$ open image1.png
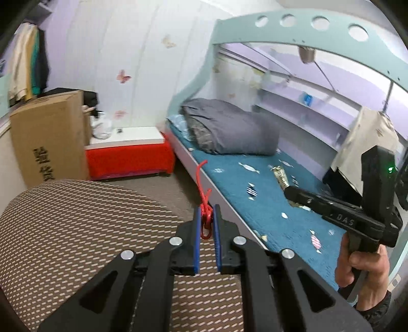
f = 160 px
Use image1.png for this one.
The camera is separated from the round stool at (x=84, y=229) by 20.7 cm.
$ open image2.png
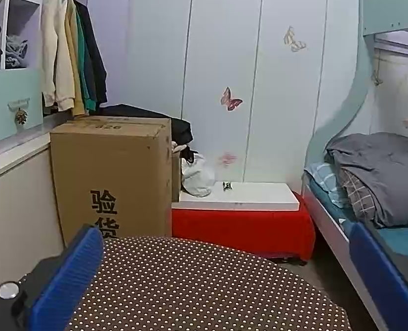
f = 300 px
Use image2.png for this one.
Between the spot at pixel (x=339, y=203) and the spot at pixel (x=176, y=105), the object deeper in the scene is the spot at pixel (x=176, y=105).
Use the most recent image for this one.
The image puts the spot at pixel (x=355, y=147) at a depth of 157.9 cm.
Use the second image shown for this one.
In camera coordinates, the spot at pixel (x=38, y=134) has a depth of 116.4 cm.
